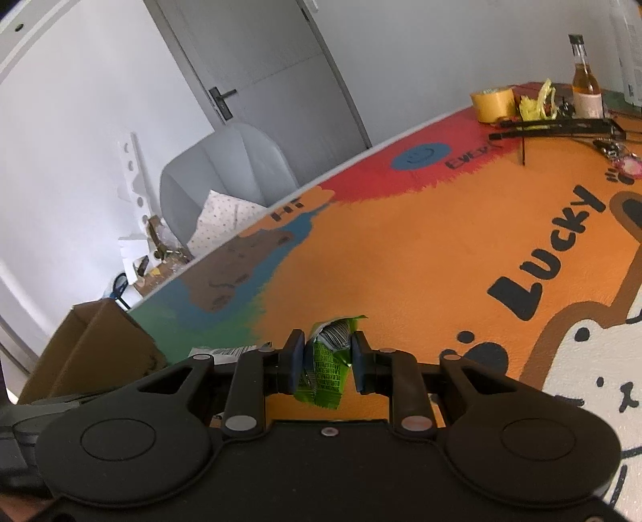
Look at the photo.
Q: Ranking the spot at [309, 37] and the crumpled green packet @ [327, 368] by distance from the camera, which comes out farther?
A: spot at [309, 37]
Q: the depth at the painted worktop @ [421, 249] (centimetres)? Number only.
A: 26.4
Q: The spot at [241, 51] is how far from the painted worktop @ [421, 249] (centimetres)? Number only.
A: 187.0
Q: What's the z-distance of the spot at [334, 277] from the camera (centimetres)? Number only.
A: 28.8
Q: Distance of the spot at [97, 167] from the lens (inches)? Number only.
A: 55.6
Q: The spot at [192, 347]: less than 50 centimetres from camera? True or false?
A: true
